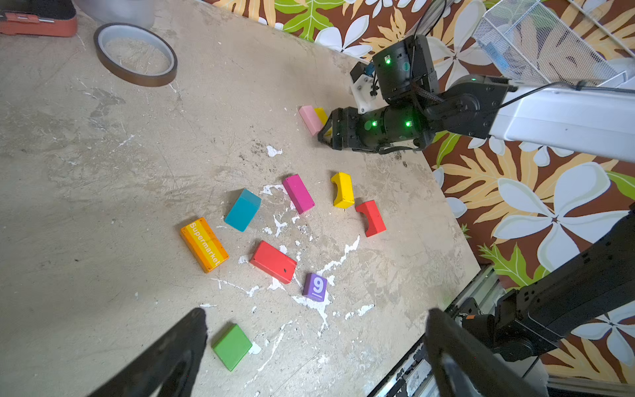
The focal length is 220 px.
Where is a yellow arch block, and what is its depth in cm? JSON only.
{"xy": [345, 200], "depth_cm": 40.3}
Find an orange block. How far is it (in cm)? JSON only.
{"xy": [206, 247], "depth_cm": 26.2}
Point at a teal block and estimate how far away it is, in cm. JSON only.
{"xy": [245, 207], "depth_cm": 30.1}
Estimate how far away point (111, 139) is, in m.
0.267
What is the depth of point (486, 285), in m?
0.615
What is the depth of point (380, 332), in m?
0.368
